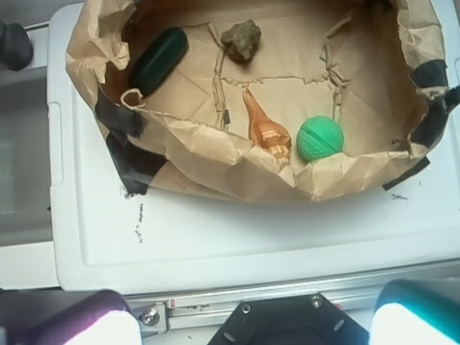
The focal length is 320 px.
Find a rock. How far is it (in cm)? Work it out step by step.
Pixel: (240, 40)
Edge pixels: (227, 53), (259, 31)
Apparent span = √((259 − 227)² + (53 − 31)²) = 39 px
True span ≈ 3.5 cm
Depth = focal length × true span / apparent span = 320 × 3.5 / 39 = 28.7 cm
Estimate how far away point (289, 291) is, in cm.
28.6
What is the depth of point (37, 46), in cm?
32.2
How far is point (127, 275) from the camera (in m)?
0.292
